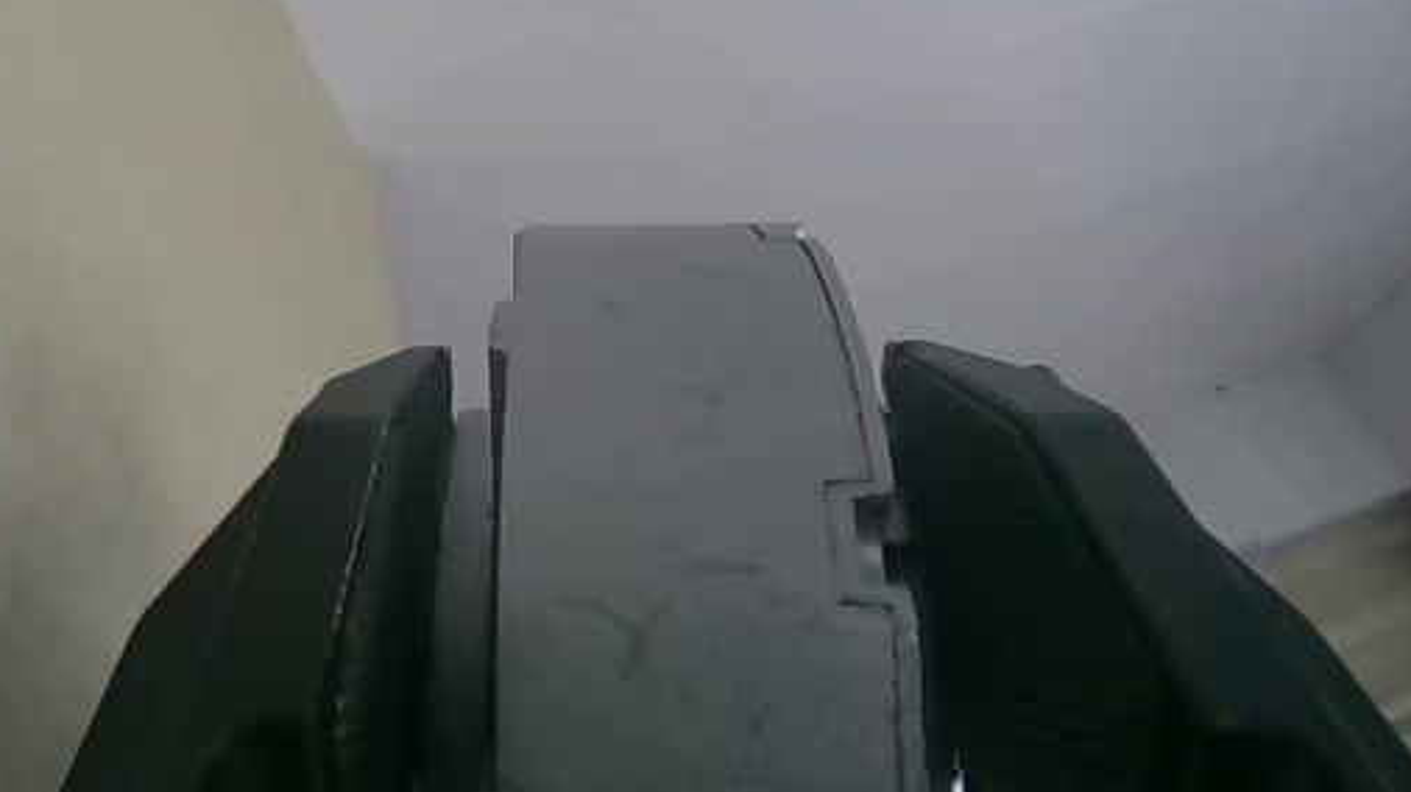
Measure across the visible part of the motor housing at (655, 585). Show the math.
Real size ≈ 2.7 cm
Endpoints: (494, 585), (902, 585)
Apparent size = 902 − 494 = 408 px
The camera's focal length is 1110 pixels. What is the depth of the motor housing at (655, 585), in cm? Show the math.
Depth = focal length × real size ÷ apparent size = 1110 × 2.7 ÷ 408 = 7.3 cm
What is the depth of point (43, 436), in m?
0.216
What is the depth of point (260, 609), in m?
0.063
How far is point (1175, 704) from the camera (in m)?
0.059
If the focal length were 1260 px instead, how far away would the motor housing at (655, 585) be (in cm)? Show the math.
Depth = focal length × real size ÷ apparent size = 1260 × 2.7 ÷ 408 = 8.3 cm
